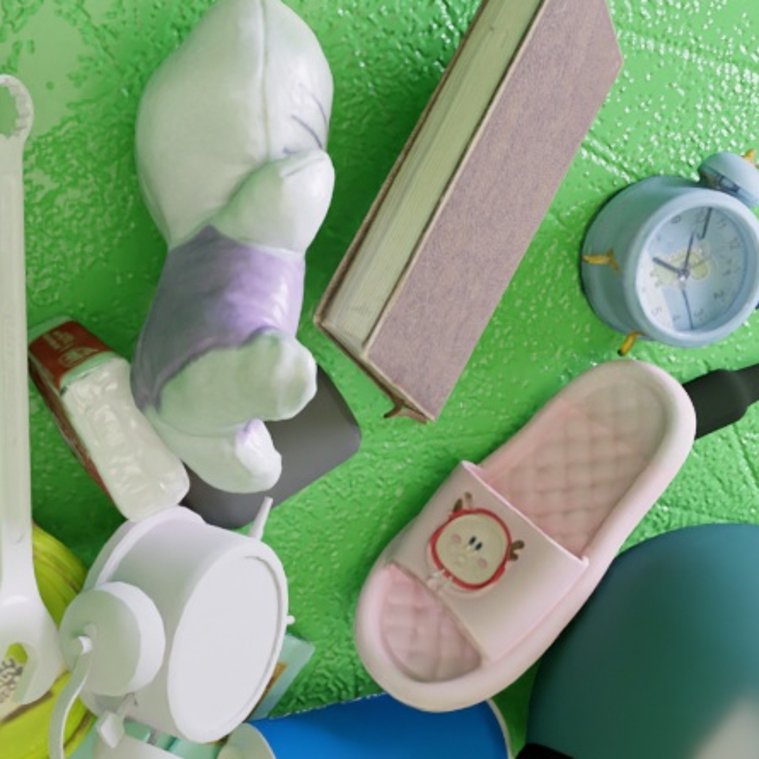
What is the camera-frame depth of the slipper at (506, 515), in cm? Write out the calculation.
Edge pixels: (669, 373), (388, 695)
True size parallel to the image plane ~ 22.2 cm
Apparent size = sqrt((669 - 388)**2 + (695 - 373)**2) = 427 px
Focal length ~ 1570 px
Depth = focal length * true size / apparent size = 1570 * 22.2 / 427 = 81.6 cm
